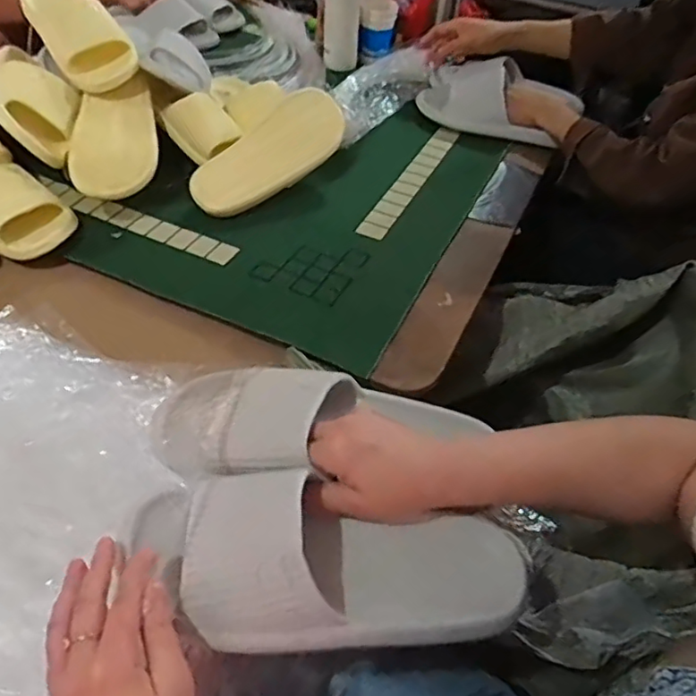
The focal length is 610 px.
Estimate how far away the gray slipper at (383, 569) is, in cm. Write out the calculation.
Edge pixels: (131, 552), (505, 532)
True size parallel to the image plane: about 26.2 cm
Apparent size = sqrt((505 - 131)^2 + (552 - 532)^2) = 375 px
Depth = focal length * true size / apparent size = 610 * 26.2 / 375 = 42.6 cm
